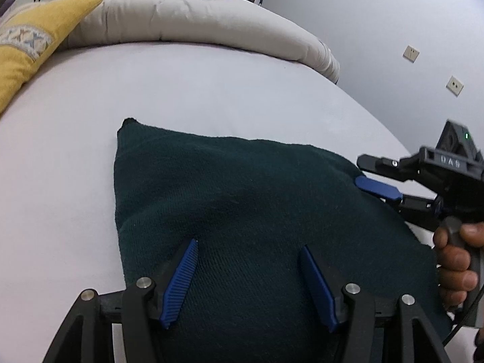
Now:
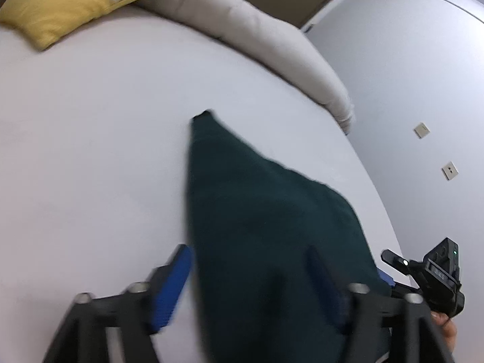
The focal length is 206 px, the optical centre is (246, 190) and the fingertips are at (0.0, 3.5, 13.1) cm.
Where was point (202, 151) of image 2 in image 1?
[126, 167]
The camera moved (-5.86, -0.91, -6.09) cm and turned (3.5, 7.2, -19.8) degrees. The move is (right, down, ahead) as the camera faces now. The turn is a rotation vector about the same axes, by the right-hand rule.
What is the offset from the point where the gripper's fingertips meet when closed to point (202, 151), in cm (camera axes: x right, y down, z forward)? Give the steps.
In image 1: (126, 167)
Lens distortion: too large to triangulate
Depth ≈ 19.1 cm
Right of the camera ≈ -4.3 cm
Down from the camera ≈ -3.7 cm
From the fingertips = (right, down, depth) − fingertips = (-4.3, -3.7, 19.1) − (0.0, 3.5, 13.1) = (-4.3, -7.2, 6.0) cm
Would the fingertips close on that exact spot? no
